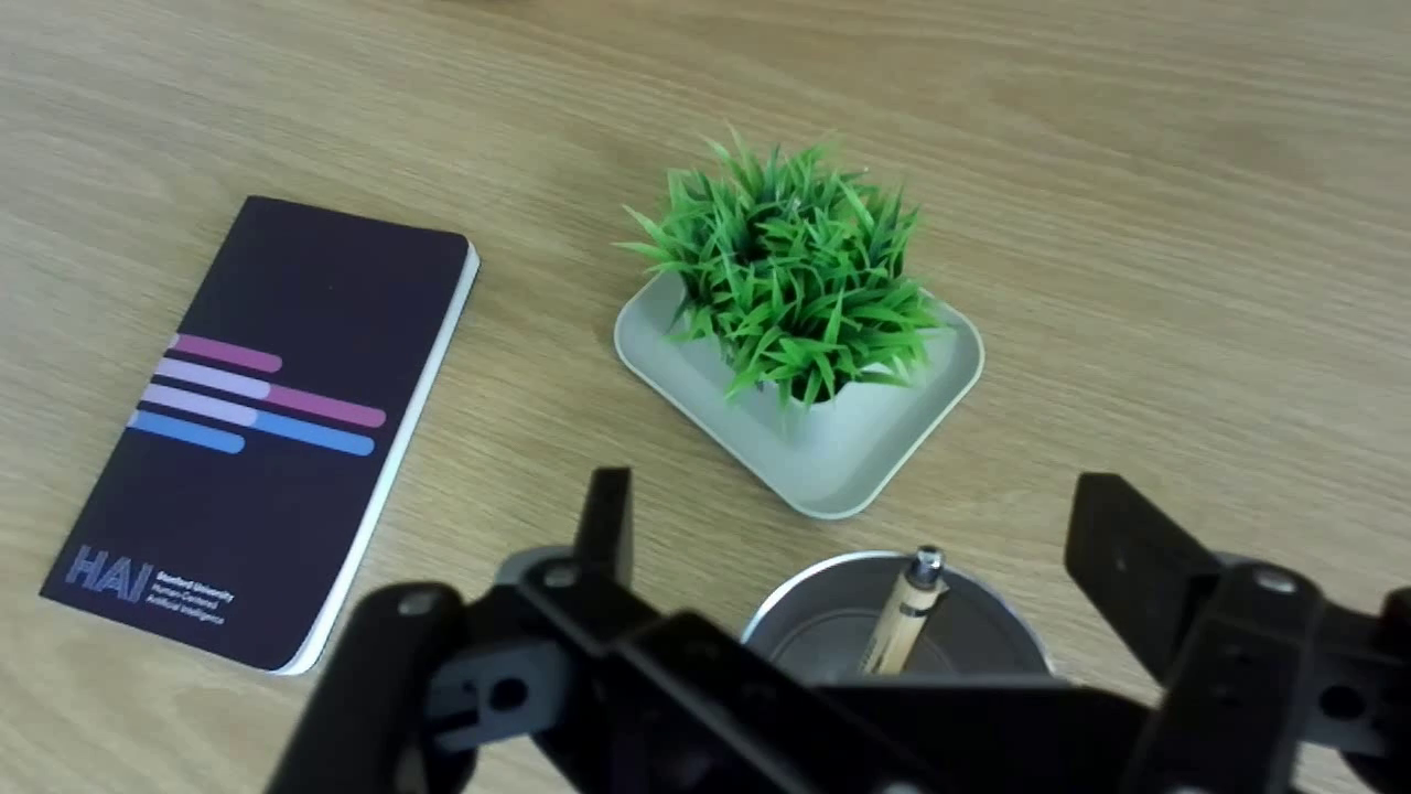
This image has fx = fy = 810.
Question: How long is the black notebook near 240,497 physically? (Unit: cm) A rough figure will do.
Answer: 20 centimeters

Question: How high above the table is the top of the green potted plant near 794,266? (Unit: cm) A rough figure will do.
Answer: 9 centimeters

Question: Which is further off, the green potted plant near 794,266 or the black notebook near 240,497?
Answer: the black notebook

